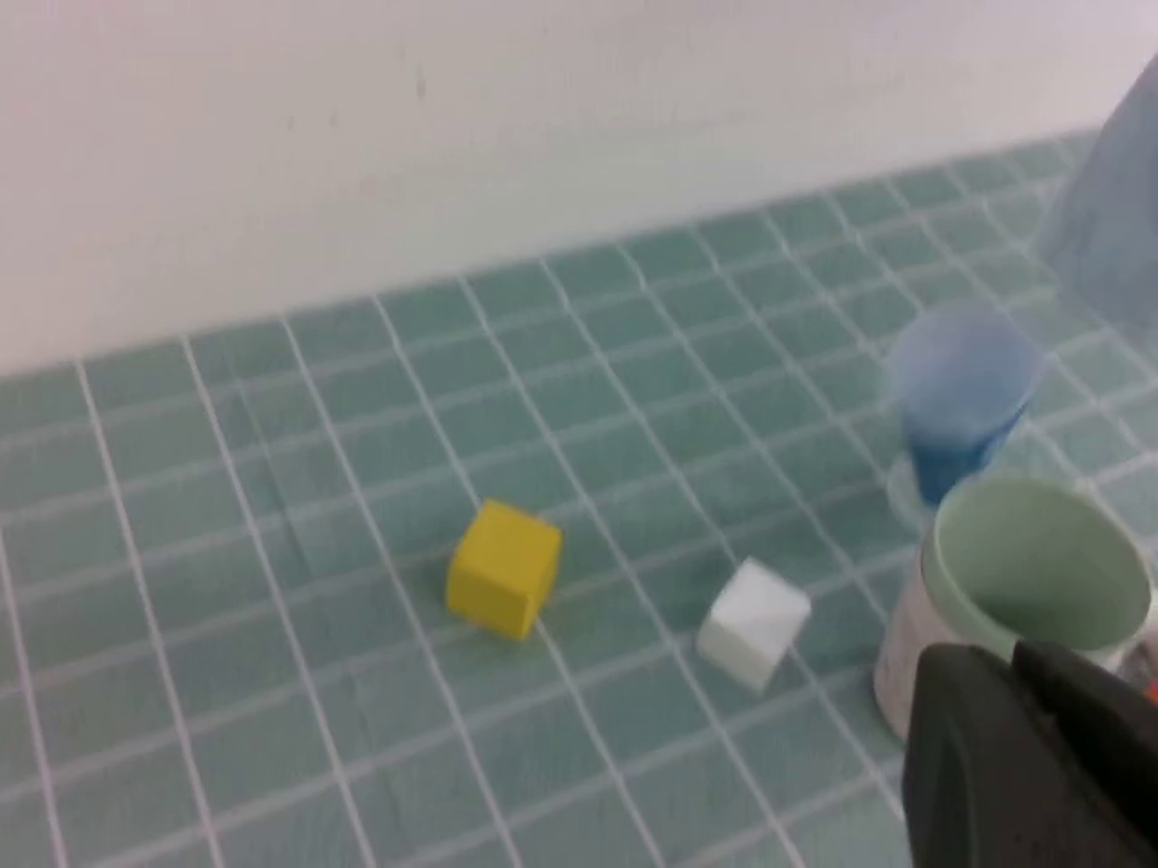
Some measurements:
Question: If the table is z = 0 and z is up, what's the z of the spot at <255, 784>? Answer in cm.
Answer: Its height is 0.0 cm.

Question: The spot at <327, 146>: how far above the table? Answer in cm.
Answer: It's 9.4 cm up.

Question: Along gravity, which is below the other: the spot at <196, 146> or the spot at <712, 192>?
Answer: The spot at <712, 192> is lower.

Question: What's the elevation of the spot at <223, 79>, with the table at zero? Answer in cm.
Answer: It's 13.5 cm up.

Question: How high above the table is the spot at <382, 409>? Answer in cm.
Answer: Its height is 0.0 cm.

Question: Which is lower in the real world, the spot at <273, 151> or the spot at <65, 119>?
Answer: It's the spot at <273, 151>.

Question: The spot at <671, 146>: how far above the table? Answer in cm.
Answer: Its height is 5.6 cm.

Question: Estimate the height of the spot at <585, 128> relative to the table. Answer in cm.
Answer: It's 7.8 cm up.

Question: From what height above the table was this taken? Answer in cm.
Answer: It's 40.2 cm up.

